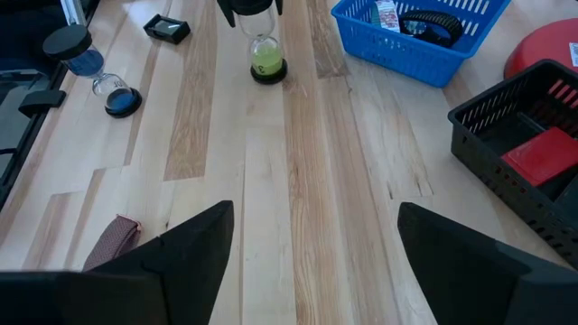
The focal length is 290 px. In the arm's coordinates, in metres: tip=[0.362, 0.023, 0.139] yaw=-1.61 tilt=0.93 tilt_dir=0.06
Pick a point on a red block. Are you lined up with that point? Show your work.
Red block: at (540, 158)
Where the gripper would land, going straight down: (328, 286)
Error right in the picture ~ 0.185 m
Error up in the picture ~ 0.093 m
Picture right, in the arm's axes = (cos(yaw), sin(yaw)) = (cos(-1.61), sin(-1.61)) = (-0.039, -0.999)
Picture up, in the arm's axes = (-sin(yaw), cos(yaw)) = (0.999, -0.039)
Move = error right * picture right + error up * picture up = 0.185 * (-0.039, -0.999) + 0.093 * (0.999, -0.039) = (0.086, -0.188) m
New position = tip + move = (0.362, 0.023) + (0.086, -0.188) = (0.448, -0.165) m
Length of the move = sqrt(0.086**2 + (-0.188)**2) = 0.207 m
Lined up (within 0.02 m)? 0.207 >= 0.02, so no
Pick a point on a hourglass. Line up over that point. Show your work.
Hourglass: at (67, 46)
Where the gripper would land, going straight down: (328, 286)
Error right in the picture ~ -0.237 m
Error up in the picture ~ 0.208 m
Picture right, in the arm's axes = (cos(yaw), sin(yaw)) = (cos(-1.61), sin(-1.61)) = (-0.039, -0.999)
Picture up, in the arm's axes = (-sin(yaw), cos(yaw)) = (0.999, -0.039)
Move = error right * picture right + error up * picture up = -0.237 * (-0.039, -0.999) + 0.208 * (0.999, -0.039) = (0.217, 0.229) m
New position = tip + move = (0.362, 0.023) + (0.217, 0.229) = (0.579, 0.252) m
Length of the move = sqrt(0.217**2 + 0.229**2) = 0.315 m
Lined up already (within 0.02 m)? 0.315 >= 0.02, so no
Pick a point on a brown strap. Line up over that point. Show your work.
Brown strap: at (117, 242)
Where the gripper would land, going straight down: (328, 286)
Error right in the picture ~ -0.181 m
Error up in the picture ~ 0.036 m
Picture right, in the arm's axes = (cos(yaw), sin(yaw)) = (cos(-1.61), sin(-1.61)) = (-0.039, -0.999)
Picture up, in the arm's axes = (-sin(yaw), cos(yaw)) = (0.999, -0.039)
Move = error right * picture right + error up * picture up = -0.181 * (-0.039, -0.999) + 0.036 * (0.999, -0.039) = (0.043, 0.179) m
New position = tip + move = (0.362, 0.023) + (0.043, 0.179) = (0.405, 0.202) m
Length of the move = sqrt(0.043**2 + 0.179**2) = 0.184 m
Lined up already (within 0.02 m)? 0.184 >= 0.02, so no
